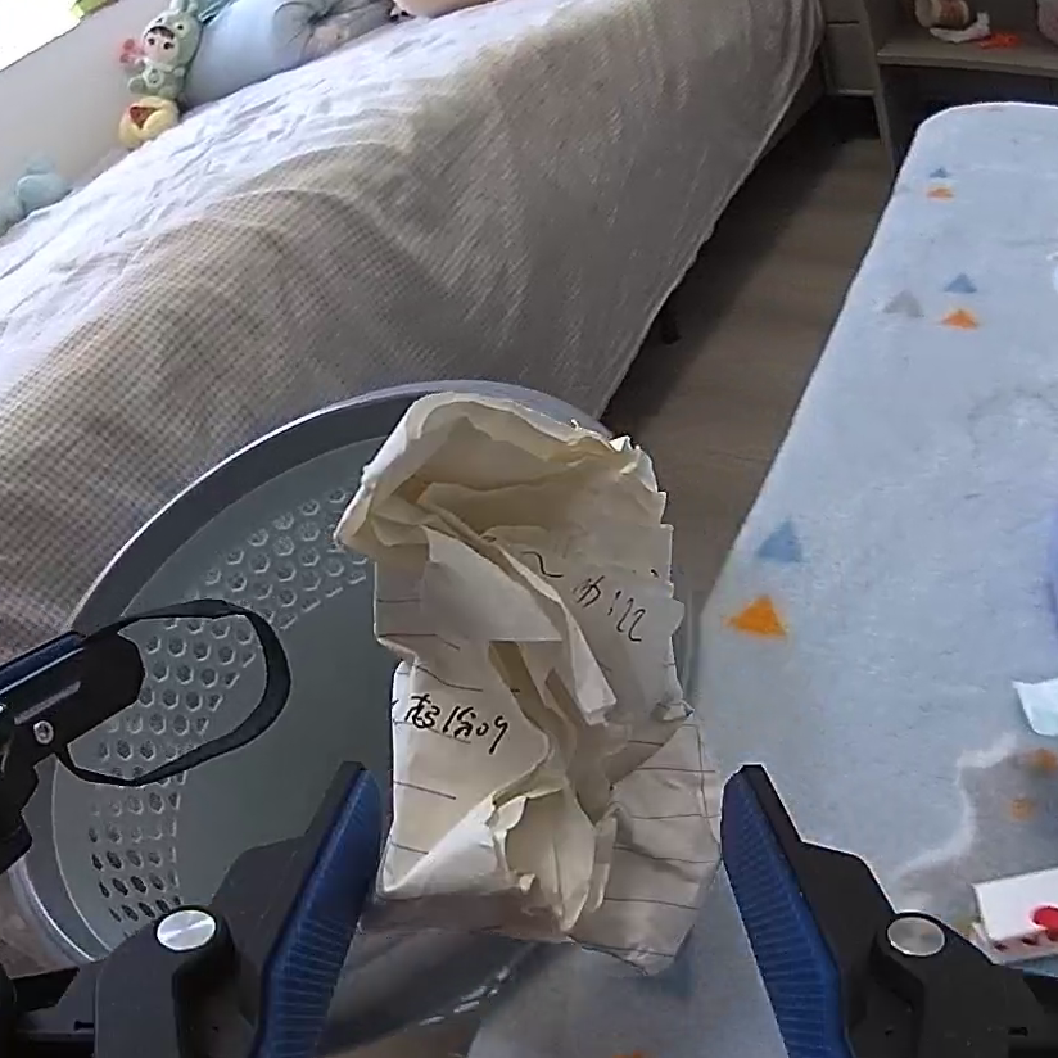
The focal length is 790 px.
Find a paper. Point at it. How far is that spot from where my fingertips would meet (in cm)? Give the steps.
Where the fingertips would meet: pixel (560, 800), depth ≈ 12.9 cm
Paper: pixel (554, 780), depth ≈ 10.1 cm
Forward = object depth - fingertip depth = 10.1 - 12.9 = -2.8 cm
Right of the fingertips ≈ -0.1 cm
Down from the fingertips ≈ -1.1 cm
Distance = sqrt(forward^2 + right^2 + down^2) = sqrt((-2.8)^2 + (-0.1)^2 + (-1.1)^2) = 3.0 cm
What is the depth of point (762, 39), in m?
1.02
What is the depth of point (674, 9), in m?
0.83
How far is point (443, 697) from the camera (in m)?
0.10
